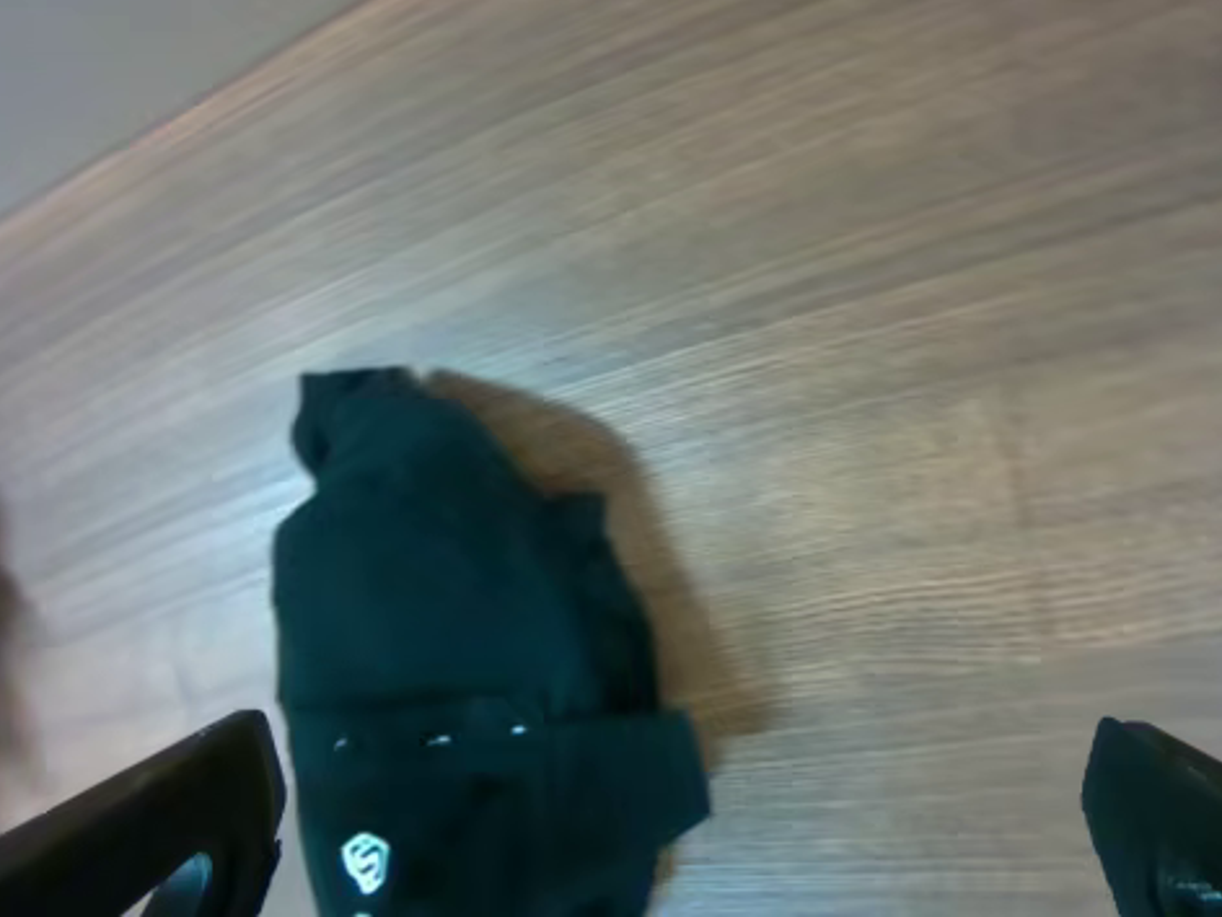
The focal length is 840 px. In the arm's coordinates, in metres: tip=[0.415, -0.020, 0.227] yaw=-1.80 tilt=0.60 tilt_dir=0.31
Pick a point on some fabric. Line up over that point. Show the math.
Fabric: at (498, 770)
Going straight down, the gripper lands at: (914, 589)
Gap right in the picture ≈ -0.146 m
Gap up in the picture ≈ -0.068 m
Picture right, in the arm's axes = (cos(yaw), sin(yaw)) = (cos(-1.80), sin(-1.80)) = (-0.227, -0.974)
Picture up, in the arm's axes = (-sin(yaw), cos(yaw)) = (0.974, -0.227)
Move = gap right × picture right + gap up × picture up = -0.146 × (-0.227, -0.974) + (-0.068) × (0.974, -0.227) = (-0.033, 0.158) m
Goal = tip + move = (0.415, -0.020) + (-0.033, 0.158) = (0.382, 0.138) m
Distance to move = √((-0.033)² + 0.158²) = 0.161 m
Lined up before moving (within 0.02 m)? 0.161 ≥ 0.02, so no
